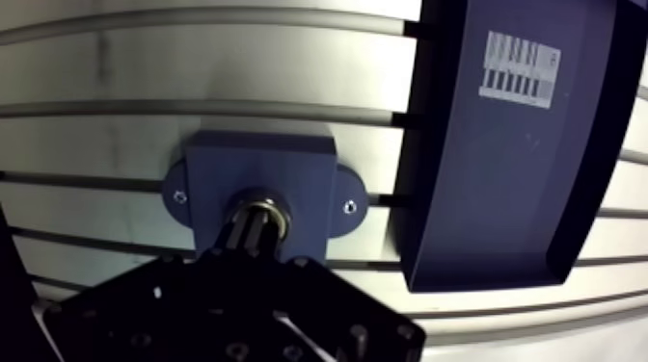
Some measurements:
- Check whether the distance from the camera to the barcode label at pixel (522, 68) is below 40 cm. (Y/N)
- Y
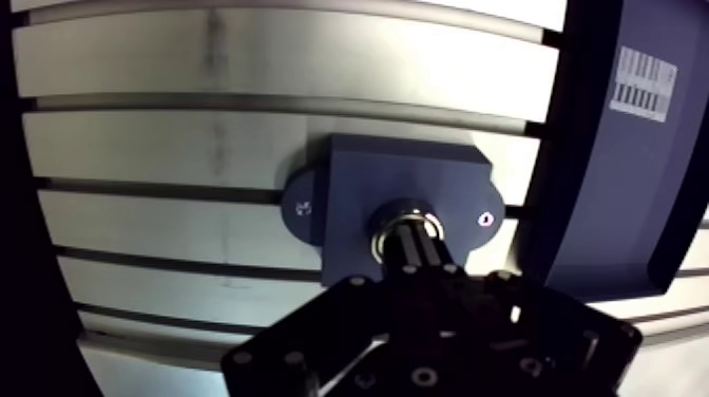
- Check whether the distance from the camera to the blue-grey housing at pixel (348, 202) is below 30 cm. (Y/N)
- Y
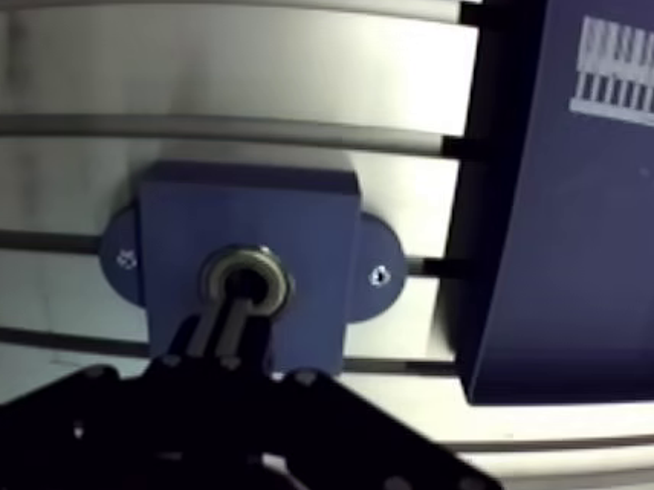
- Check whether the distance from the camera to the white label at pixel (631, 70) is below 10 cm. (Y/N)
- N
